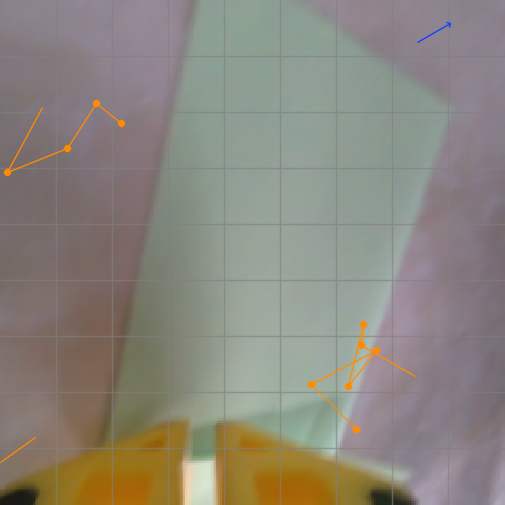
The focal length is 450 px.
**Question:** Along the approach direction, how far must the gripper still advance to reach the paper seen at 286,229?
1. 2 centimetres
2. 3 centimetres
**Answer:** 2.

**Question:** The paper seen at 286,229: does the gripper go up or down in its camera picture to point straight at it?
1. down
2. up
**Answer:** 2.

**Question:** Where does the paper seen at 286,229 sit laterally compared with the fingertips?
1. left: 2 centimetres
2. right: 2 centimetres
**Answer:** 2.

